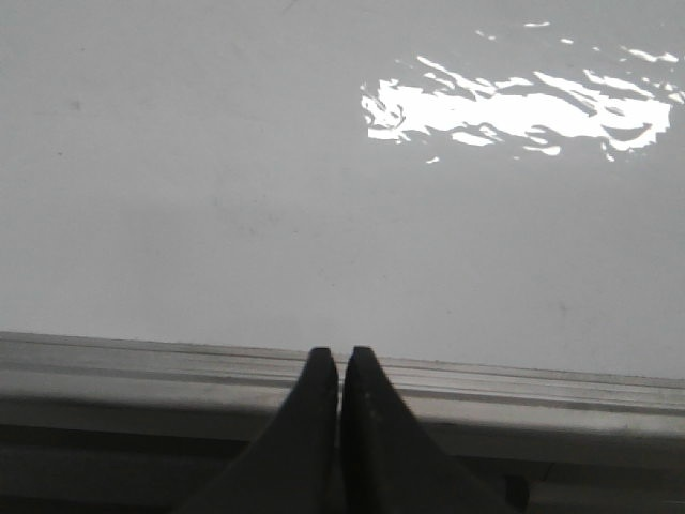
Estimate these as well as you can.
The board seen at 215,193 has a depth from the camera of 17.4 centimetres.
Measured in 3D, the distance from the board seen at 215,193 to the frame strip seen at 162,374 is 6.0 centimetres.
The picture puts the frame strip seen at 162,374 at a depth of 14.4 centimetres.
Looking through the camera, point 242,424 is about 14.3 centimetres away.
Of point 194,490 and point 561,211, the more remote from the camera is point 561,211.
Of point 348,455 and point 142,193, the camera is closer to point 348,455.
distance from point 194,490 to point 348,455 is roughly 6.4 centimetres
